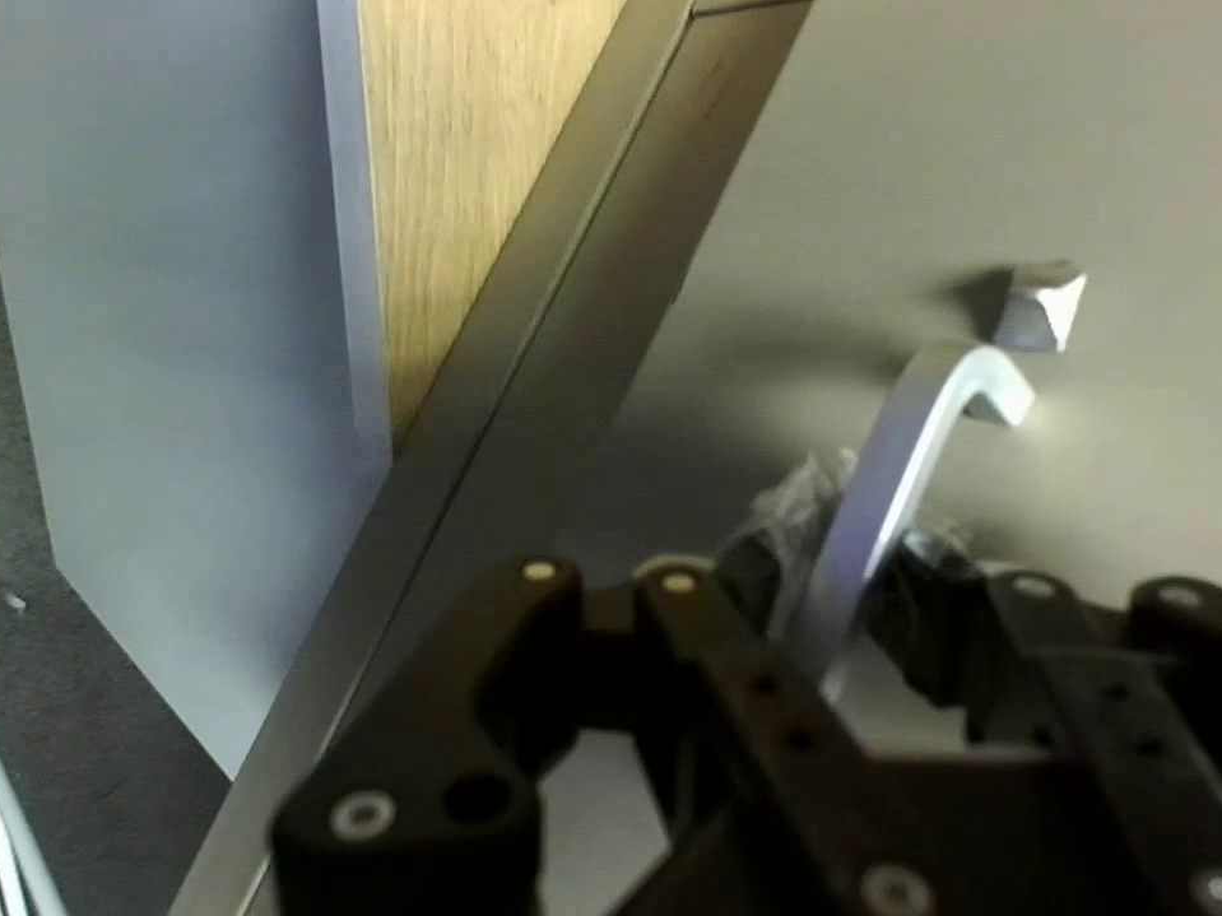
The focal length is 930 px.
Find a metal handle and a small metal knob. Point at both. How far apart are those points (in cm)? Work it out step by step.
Metal handle: pixel (918, 419), depth ≈ 14.7 cm
Small metal knob: pixel (1040, 308), depth ≈ 18.0 cm
Offset across the image ≈ 4.0 cm
Depth offset = 18.0 − 14.7 = 3.3 cm
Total distance = √(offset across the image² + depth offset²) = √(4.0² + 3.3²) = 5.2 cm
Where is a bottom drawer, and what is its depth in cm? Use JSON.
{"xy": [1172, 319], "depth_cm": 17.2}
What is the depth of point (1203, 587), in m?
0.122
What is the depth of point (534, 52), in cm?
34.9
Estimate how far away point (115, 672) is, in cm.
117.8
